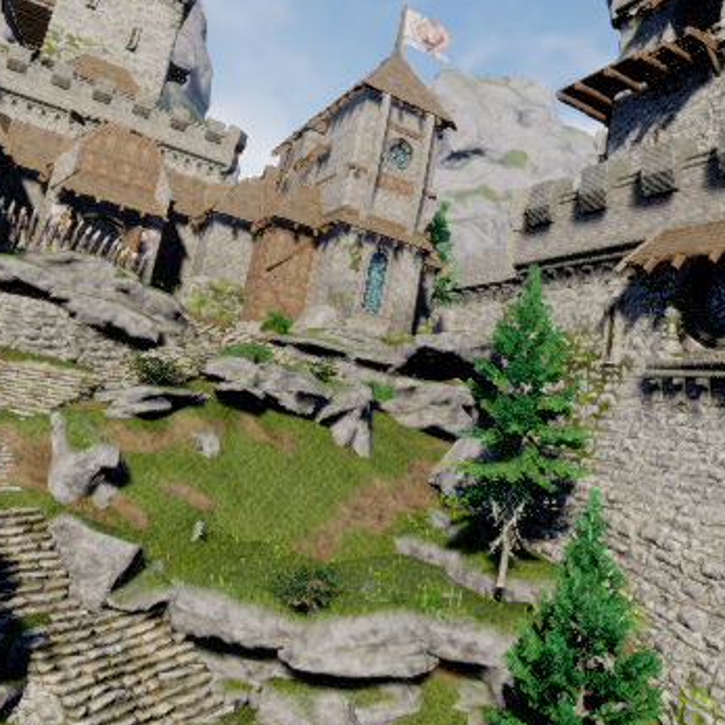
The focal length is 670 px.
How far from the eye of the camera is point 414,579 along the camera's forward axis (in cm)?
2130

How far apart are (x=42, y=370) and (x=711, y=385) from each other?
24459 millimetres

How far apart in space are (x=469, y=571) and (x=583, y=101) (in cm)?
2549

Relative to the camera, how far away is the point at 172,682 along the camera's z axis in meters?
18.4

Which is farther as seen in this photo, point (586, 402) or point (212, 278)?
point (212, 278)

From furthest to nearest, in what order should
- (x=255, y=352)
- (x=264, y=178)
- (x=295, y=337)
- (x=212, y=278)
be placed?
(x=264, y=178) > (x=212, y=278) > (x=295, y=337) > (x=255, y=352)

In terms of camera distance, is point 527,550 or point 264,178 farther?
point 264,178

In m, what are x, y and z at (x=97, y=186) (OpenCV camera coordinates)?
(-15.09, -10.22, 38.48)

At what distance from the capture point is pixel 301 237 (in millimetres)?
41455

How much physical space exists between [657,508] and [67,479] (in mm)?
18424

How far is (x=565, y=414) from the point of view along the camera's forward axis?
25.3 metres

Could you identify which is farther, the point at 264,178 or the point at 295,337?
the point at 264,178

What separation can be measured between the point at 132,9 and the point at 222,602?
57.5 metres

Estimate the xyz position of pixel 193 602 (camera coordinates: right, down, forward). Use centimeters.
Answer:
(-451, 637, 1938)

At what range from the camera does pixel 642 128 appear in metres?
31.1

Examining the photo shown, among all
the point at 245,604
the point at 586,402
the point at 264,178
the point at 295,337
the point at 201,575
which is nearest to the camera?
the point at 245,604

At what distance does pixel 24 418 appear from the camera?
24037mm

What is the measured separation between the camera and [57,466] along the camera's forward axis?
22299mm

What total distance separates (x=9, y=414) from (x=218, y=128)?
38.8m

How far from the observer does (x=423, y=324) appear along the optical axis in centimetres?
4571

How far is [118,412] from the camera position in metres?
25.6

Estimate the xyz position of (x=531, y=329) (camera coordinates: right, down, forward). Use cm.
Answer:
(598, -125, 2309)

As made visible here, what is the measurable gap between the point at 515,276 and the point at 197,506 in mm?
15826
